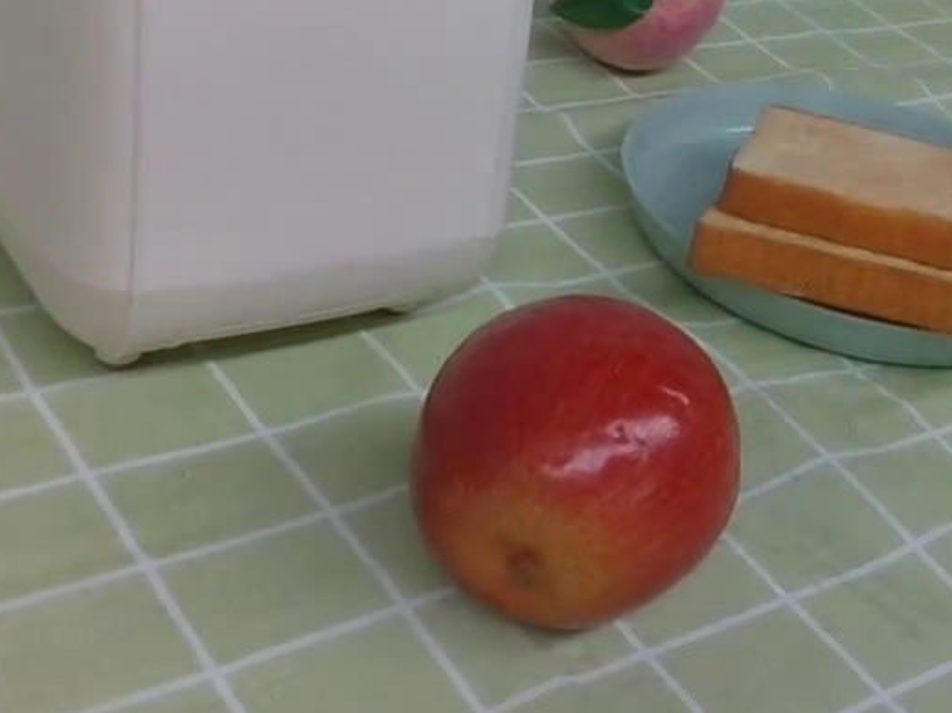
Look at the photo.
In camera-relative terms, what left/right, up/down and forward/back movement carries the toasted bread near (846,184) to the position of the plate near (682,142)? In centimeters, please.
5.8cm left, 2.2cm up and 10.2cm forward
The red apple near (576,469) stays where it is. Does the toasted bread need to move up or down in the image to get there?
down
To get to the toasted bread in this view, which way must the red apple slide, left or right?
right
